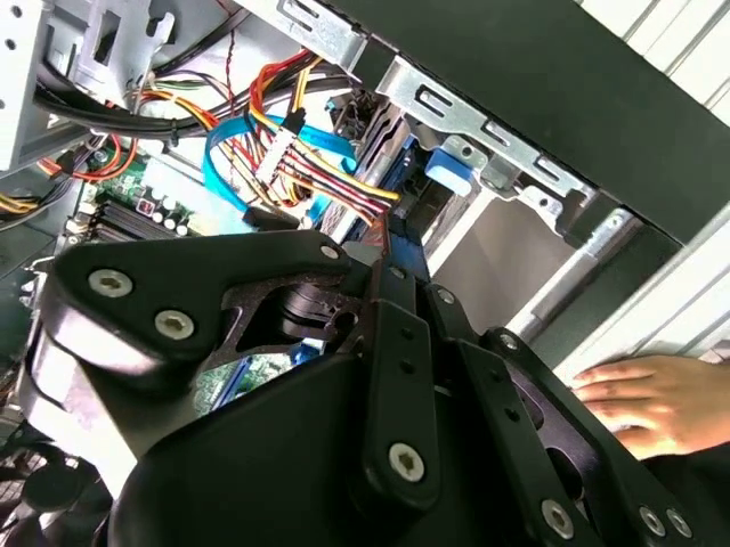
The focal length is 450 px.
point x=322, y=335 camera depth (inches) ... 4.5
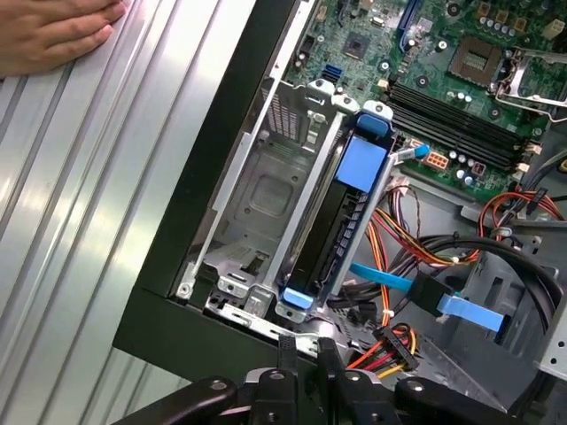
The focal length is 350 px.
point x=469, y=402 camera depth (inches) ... 3.9
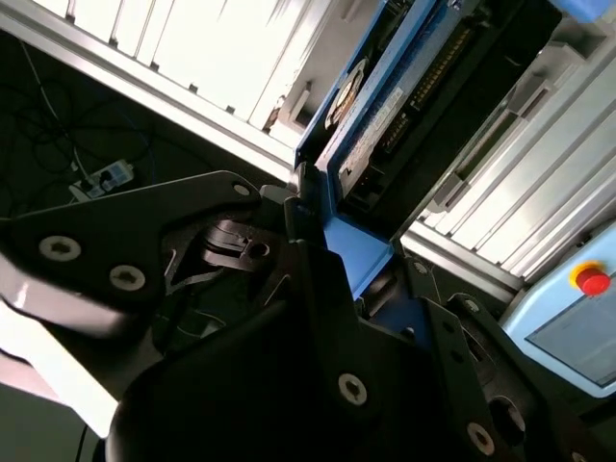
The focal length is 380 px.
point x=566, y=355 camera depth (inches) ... 19.2
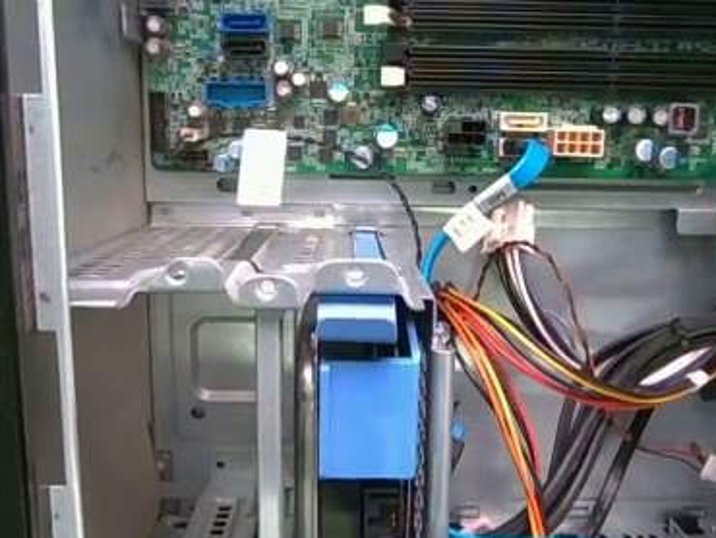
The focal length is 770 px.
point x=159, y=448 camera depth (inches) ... 12.7
